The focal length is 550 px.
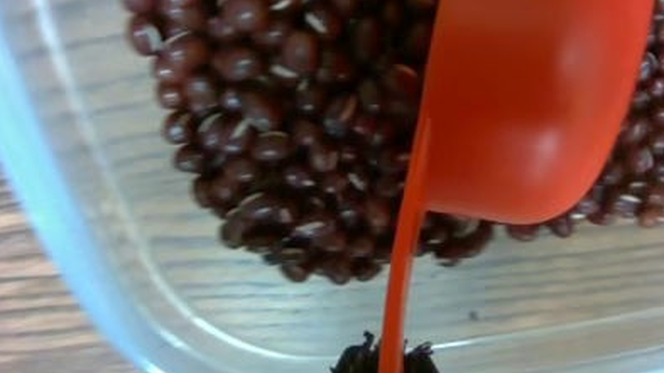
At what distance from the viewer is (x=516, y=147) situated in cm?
9.4

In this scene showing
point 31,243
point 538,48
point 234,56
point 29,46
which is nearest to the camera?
point 538,48

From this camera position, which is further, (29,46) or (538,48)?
(29,46)

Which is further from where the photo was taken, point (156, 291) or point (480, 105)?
point (156, 291)

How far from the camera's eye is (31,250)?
17.7cm

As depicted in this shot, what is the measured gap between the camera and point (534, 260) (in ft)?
0.57

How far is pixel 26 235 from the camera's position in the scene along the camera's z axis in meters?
0.17

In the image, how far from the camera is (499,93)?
0.09 metres

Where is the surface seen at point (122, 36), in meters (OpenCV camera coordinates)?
(-0.052, -0.038, 0.146)

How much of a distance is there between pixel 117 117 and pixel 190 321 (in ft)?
0.24

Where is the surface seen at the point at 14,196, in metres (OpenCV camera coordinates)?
(-0.090, 0.003, 0.168)

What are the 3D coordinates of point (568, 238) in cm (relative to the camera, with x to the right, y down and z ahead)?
(7.6, 1.7, 16.9)

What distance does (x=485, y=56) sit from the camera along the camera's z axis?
3.55 inches

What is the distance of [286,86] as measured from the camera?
13.0cm

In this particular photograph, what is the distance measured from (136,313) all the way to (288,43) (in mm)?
109

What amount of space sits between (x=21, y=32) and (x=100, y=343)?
0.10 meters

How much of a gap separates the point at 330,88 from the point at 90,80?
0.07 meters

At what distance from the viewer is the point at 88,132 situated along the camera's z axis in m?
0.16

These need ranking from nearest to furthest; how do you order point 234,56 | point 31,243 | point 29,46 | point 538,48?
point 538,48
point 234,56
point 29,46
point 31,243

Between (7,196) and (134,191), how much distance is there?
0.04 metres

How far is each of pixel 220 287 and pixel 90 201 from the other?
0.05 meters

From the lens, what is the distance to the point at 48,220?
169mm

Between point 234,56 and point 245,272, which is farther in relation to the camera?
point 245,272
